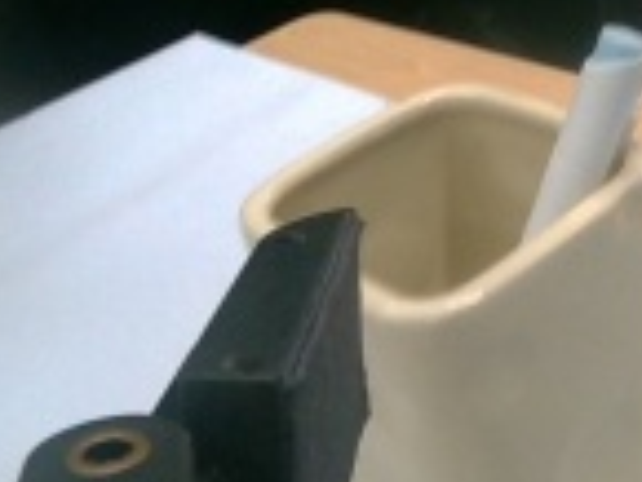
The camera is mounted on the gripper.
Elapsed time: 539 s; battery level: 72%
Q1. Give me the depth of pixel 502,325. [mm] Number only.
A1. 191

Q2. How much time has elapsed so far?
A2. The elapsed time is 539 s.

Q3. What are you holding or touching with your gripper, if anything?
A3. I can't see anything held in my gripper, though its dark finger is at or very near the rim of the cream container.

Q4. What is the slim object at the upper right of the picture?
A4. A white stick or rolled tube

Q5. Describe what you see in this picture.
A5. A cream-colored, square-sided container with a white stick-like object in it stands beside a white sheet on a wooden surface, with a dark gripper part in front.

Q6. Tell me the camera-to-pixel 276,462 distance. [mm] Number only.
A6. 74

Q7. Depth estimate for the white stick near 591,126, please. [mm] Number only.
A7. 198

